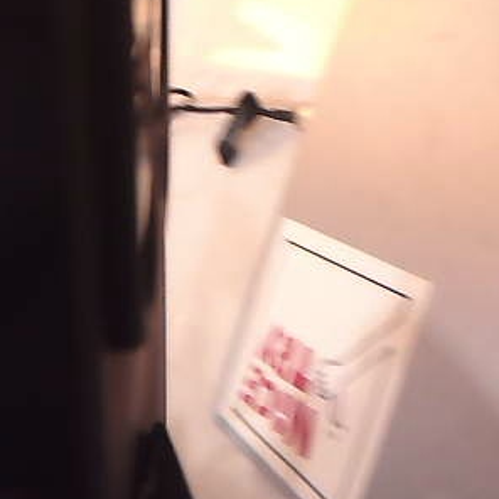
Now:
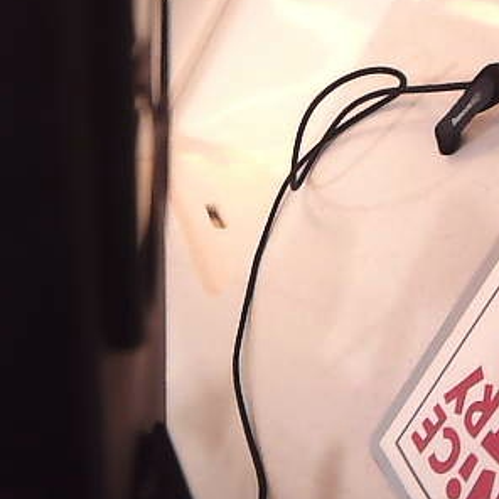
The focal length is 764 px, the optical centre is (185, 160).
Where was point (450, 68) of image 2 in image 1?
[215, 100]
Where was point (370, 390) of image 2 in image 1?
[204, 378]
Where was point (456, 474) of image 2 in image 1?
moved
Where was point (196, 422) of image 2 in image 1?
hidden
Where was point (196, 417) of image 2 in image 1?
hidden
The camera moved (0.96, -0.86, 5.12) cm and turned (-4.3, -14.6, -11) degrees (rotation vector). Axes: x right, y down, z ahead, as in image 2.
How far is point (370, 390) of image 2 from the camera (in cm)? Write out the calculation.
Same point in image 1: (204, 378)
Lens distortion: small
Corrected for the turn = (204, 378) rotated by (4.3, 14.6, 11) degrees = (363, 342)
Parallax in y = 342 - 390 = -48 px
Pixels from centre = 342 - 160 = 182 px
Depth = (focal length · move down - pixels from centre · move ahead) / parallax = (764 · (-0.86) - 182 · 5.12) / (-48) = (-657.04 - 931.84) / (-48) = -1588.88 / (-48) = 33.1 cm
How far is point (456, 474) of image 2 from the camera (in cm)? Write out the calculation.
Same point in image 1: it moved, so can't triangulate
Estimated depth ≈ 8.8 cm
